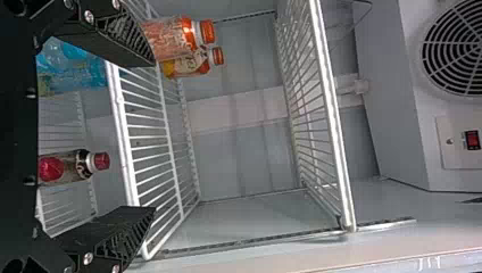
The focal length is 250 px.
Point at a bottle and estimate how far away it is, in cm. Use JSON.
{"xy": [69, 167], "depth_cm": 48.5}
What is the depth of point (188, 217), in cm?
53.5
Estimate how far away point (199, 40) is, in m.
0.410
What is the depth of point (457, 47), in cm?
40.4
